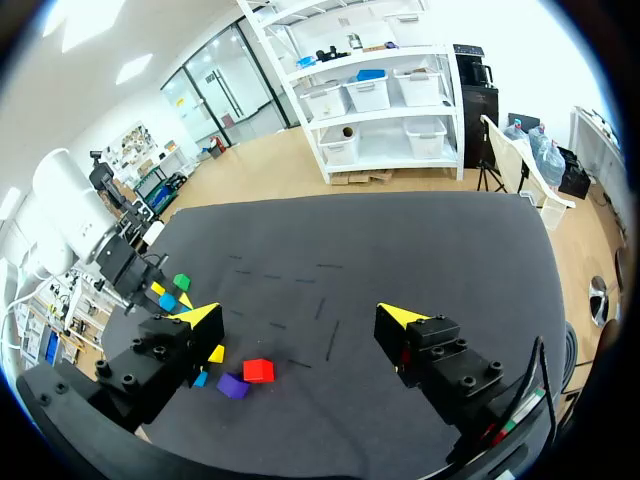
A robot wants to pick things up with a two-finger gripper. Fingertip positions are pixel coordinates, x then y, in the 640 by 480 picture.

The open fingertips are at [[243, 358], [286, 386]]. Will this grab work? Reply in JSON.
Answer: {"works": true}

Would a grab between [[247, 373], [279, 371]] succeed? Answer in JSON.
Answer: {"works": true}

